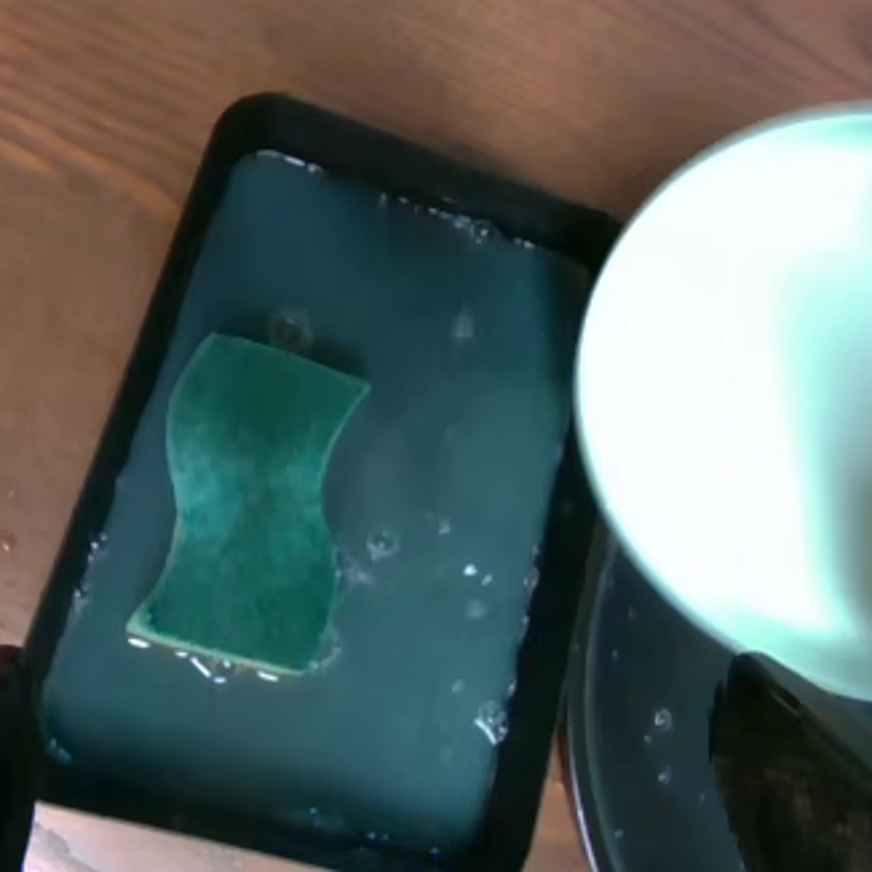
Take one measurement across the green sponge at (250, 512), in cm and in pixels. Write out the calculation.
Real size ≈ 11.4 cm
Endpoints: (224, 657), (281, 349)
Size in the image = √((281 - 224)² + (657 - 349)²) = 313 px
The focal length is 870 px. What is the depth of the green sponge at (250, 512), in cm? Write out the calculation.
Depth = focal length × real size / size in the image = 870 × 11.4 / 313 = 31.7 cm
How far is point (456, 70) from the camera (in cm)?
41.1
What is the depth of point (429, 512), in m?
0.36
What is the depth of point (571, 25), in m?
0.43
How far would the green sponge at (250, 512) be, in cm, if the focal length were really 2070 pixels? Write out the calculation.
Depth = focal length × real size / size in the image = 2070 × 11.4 / 313 = 75.4 cm
